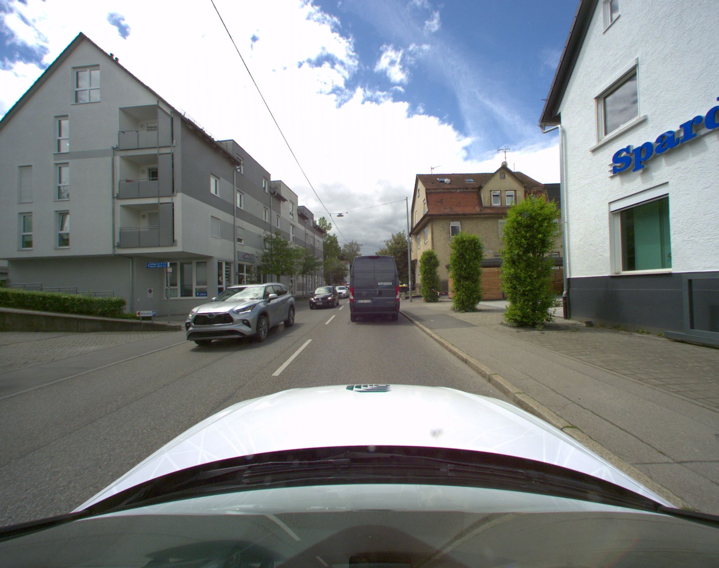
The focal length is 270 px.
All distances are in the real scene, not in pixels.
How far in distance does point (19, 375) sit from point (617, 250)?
45.9 feet

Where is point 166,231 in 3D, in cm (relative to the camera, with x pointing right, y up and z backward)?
(-1138, 288, -1544)

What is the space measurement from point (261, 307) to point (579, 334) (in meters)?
8.32

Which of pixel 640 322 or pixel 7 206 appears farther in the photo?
pixel 7 206

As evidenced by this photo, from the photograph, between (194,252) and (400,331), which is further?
(194,252)

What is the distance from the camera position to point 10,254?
653 inches

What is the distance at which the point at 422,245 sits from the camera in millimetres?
30351

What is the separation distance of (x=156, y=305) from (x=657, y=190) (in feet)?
79.7

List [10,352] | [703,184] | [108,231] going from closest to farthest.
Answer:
1. [703,184]
2. [10,352]
3. [108,231]

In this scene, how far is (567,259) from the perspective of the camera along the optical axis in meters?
8.82

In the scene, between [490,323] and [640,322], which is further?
[490,323]

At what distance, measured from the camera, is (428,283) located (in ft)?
63.1

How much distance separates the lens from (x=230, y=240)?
2016 cm

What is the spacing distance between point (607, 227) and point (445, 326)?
5.16 m

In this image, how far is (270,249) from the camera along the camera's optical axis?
23395 mm

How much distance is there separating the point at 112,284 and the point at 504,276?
71.9 feet

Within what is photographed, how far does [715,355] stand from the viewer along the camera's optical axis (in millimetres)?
4440

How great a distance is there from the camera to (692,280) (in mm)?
5458

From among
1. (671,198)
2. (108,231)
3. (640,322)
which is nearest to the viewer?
(671,198)

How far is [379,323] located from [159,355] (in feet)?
23.0

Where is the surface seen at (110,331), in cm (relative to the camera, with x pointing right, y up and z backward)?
(-1000, -191, -1059)

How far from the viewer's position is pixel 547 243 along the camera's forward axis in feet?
24.5

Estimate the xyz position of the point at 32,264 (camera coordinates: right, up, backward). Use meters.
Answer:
(-21.68, 1.13, -17.56)
